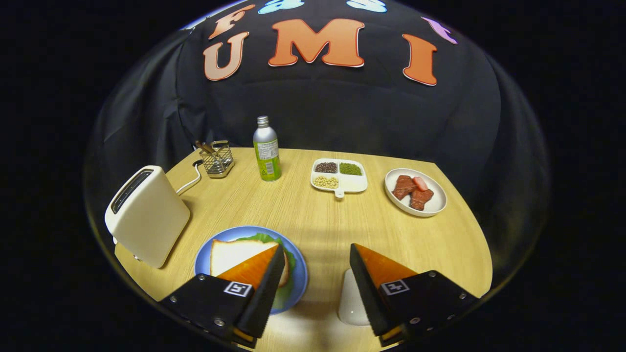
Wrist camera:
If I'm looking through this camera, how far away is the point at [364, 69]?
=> about 0.420 m
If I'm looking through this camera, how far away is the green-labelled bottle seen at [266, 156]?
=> about 0.396 m
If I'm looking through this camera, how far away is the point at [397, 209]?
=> about 0.367 m
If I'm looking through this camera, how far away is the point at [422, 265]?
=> about 0.228 m
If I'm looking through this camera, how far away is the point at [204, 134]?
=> about 0.790 m
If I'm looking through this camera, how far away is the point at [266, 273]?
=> about 0.090 m
